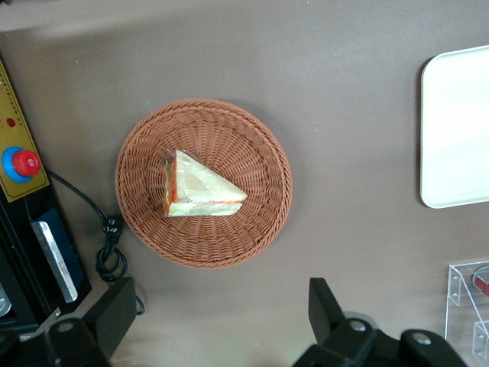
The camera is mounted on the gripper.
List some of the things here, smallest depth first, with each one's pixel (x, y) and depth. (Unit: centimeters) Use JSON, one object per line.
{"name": "wrapped sandwich", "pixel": [192, 189], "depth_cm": 43.8}
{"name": "red cylindrical object", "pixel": [26, 163], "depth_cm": 46.0}
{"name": "black machine", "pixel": [42, 273], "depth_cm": 47.5}
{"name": "white tray", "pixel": [454, 115], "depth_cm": 50.0}
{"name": "brown wicker basket", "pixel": [228, 139], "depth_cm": 50.4}
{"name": "clear acrylic box", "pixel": [467, 321], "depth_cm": 62.9}

